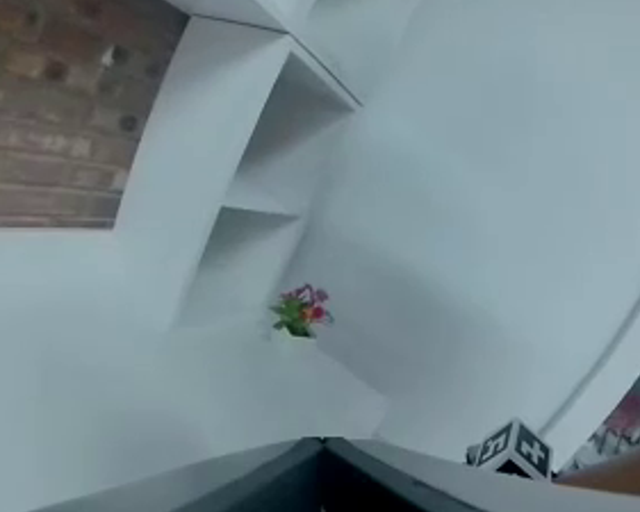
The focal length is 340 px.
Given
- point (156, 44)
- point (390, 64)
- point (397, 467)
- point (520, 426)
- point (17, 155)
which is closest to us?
point (397, 467)

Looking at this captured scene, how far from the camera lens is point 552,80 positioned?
66.8cm

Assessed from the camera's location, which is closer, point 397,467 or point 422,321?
point 397,467

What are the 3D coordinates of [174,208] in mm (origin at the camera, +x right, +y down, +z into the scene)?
(-238, -79, 533)

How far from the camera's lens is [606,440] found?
106.17 inches

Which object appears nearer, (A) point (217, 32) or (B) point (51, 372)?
(B) point (51, 372)

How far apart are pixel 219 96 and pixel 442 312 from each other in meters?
0.673

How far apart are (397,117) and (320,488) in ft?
2.856

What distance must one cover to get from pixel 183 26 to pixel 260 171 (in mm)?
357

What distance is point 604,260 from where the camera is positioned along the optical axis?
64.6cm

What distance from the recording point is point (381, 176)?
853 mm

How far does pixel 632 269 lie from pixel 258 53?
873 mm

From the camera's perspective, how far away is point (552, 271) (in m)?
0.697

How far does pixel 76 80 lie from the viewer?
48.9cm

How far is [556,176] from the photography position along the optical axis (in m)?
0.682

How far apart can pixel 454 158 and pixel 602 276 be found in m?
0.443

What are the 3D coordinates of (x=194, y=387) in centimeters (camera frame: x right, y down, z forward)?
(-18.9, 19.9, 47.9)

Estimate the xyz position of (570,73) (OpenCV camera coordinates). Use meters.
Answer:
(0.586, -0.431, 0.648)

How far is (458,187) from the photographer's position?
30.55 inches

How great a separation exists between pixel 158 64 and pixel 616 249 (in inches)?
41.60

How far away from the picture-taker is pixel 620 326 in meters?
0.633

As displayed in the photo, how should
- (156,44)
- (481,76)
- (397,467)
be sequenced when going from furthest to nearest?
(481,76) → (156,44) → (397,467)

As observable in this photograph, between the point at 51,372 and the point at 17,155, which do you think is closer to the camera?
the point at 51,372
